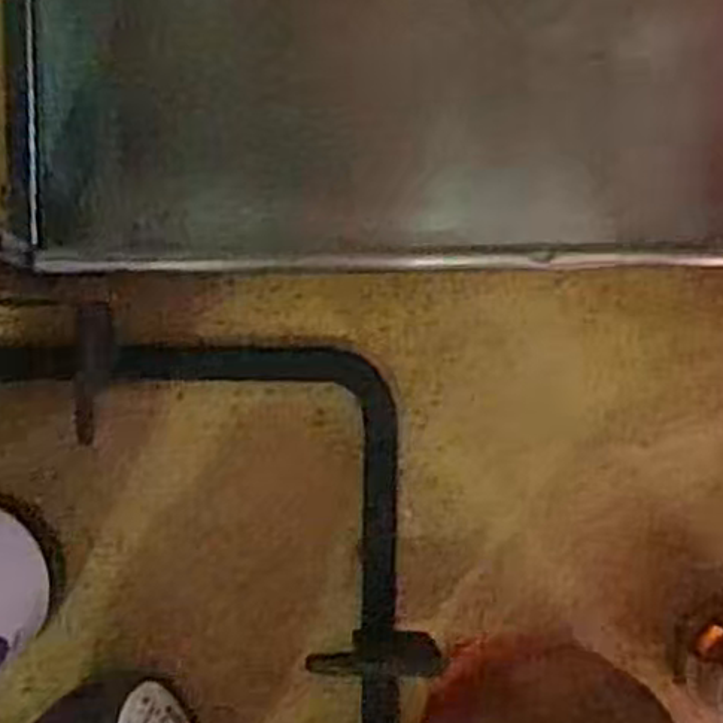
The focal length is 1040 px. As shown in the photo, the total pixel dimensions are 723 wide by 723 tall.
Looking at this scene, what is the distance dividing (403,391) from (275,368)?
0.157 ft

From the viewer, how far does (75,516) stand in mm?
379

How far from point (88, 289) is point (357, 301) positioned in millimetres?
97

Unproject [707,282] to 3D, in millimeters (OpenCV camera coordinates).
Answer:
(128, -28, 398)

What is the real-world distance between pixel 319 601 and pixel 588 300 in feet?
0.488

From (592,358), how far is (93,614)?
0.683 ft

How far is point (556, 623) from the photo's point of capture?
39.0 centimetres

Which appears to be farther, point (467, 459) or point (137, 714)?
point (467, 459)

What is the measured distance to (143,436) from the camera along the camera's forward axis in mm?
383

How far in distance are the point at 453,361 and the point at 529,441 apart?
0.041 metres

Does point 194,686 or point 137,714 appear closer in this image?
point 137,714

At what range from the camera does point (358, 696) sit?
0.380 m

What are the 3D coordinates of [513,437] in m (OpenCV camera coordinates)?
(0.056, 0.029, 0.389)

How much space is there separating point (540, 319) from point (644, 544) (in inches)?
3.67

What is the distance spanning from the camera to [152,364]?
0.381 metres

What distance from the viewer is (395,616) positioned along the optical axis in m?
0.382

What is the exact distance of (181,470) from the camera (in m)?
0.385

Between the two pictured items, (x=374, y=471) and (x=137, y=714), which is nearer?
(x=137, y=714)

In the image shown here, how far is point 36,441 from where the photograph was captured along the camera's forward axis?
381 millimetres

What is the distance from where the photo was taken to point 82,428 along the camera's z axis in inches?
15.02

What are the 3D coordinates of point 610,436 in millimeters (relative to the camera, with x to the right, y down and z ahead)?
(92, 28, 389)
